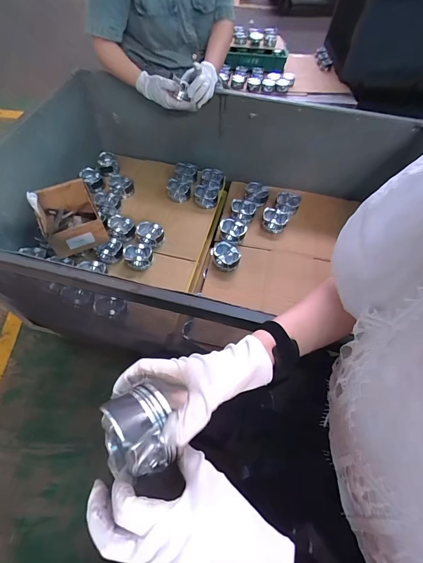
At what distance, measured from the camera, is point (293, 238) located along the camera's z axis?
3.193ft

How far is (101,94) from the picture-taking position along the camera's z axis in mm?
939

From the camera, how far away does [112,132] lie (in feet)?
3.51

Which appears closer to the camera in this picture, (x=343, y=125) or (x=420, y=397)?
(x=420, y=397)

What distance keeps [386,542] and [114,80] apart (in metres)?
1.12

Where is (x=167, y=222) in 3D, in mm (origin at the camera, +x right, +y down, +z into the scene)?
(-149, -201, 1027)

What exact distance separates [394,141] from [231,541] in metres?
0.99

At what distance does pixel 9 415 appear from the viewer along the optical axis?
1009 millimetres

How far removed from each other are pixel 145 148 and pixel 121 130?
0.10 metres

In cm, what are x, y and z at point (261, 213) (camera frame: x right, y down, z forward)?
(16.4, -22.4, 99.2)

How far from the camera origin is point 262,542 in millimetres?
239

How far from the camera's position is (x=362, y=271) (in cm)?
33.6

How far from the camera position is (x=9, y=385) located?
106.1 centimetres

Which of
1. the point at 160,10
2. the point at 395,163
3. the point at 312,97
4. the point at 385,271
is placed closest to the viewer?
the point at 385,271

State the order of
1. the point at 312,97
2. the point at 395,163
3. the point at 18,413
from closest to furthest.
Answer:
the point at 395,163 → the point at 18,413 → the point at 312,97

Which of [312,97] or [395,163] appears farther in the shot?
[312,97]

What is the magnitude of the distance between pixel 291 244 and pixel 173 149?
1.820 ft

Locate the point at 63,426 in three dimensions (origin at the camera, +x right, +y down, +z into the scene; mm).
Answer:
(-488, 481, 998)

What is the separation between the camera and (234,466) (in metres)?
0.59

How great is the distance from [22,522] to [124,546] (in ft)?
2.99

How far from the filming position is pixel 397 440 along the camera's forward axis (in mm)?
251

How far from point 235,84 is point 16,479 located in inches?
80.32

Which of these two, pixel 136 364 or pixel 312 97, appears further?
pixel 312 97
